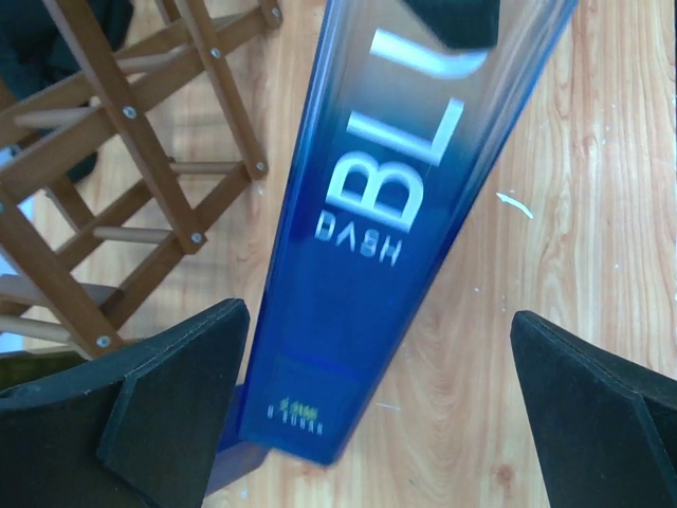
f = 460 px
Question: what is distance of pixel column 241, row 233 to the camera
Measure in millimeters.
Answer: 465

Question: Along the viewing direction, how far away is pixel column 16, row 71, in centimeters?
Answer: 55.9

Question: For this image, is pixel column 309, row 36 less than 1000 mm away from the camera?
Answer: Yes

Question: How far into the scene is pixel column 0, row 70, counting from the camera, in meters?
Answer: 0.566

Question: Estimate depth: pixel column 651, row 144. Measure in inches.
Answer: 12.1

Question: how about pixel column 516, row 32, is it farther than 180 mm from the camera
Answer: No

